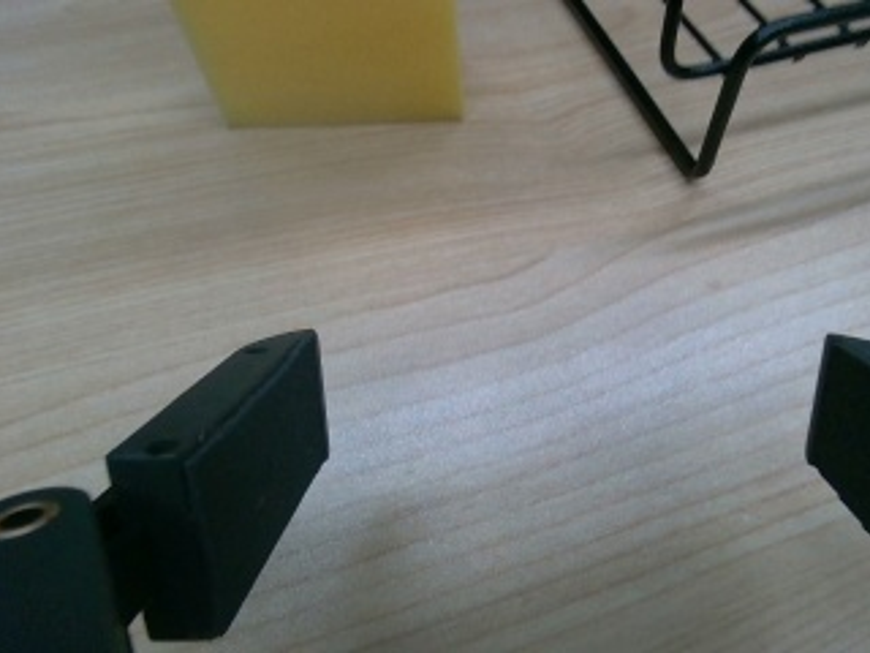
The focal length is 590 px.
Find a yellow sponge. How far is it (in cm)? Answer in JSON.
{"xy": [308, 61], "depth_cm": 15.2}
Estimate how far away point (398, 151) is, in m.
0.17
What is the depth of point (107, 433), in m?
0.12
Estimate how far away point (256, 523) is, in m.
0.07
